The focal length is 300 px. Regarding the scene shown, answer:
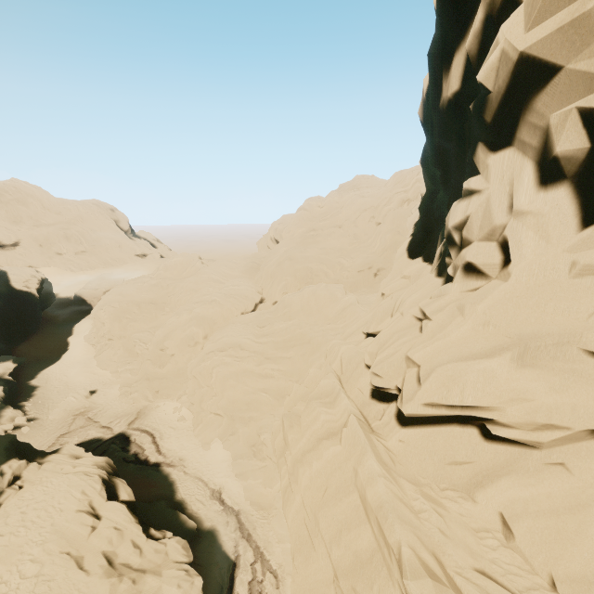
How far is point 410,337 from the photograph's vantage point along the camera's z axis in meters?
8.65

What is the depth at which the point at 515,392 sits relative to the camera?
593 cm

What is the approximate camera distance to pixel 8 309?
49156 millimetres

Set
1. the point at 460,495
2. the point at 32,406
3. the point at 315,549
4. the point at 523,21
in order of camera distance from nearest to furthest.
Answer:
the point at 523,21
the point at 460,495
the point at 315,549
the point at 32,406

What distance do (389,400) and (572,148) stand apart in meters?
7.76

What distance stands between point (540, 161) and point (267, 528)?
26618 millimetres

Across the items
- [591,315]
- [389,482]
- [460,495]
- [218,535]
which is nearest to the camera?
[591,315]

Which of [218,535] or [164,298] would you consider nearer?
[218,535]

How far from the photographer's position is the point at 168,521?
72.1 ft

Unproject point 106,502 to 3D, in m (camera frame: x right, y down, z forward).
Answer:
(-12.11, 13.05, 18.86)

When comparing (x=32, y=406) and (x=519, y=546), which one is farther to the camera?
(x=32, y=406)

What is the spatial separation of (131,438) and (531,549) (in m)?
35.4

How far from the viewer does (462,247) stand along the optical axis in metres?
8.22

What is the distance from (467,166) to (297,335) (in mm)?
23959

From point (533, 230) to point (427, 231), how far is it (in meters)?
8.75

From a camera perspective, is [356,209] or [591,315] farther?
[356,209]

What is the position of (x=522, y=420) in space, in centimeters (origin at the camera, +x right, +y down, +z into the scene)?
(467, 256, 614)

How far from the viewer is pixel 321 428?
9656 millimetres

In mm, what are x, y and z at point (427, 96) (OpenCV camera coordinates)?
(4397, -6745, 10016)

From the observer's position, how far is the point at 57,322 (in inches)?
2329

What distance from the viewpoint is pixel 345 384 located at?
11.3m

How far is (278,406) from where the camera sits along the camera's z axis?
27297 mm

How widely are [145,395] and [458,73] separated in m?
41.6
